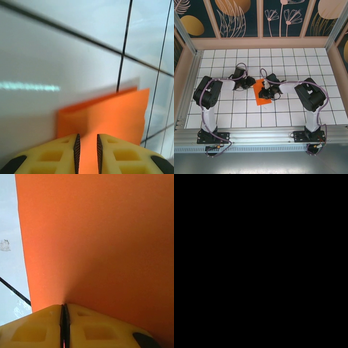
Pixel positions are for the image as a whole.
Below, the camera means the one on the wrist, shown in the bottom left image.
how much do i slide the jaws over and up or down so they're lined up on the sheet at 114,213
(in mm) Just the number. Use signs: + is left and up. -15, +53
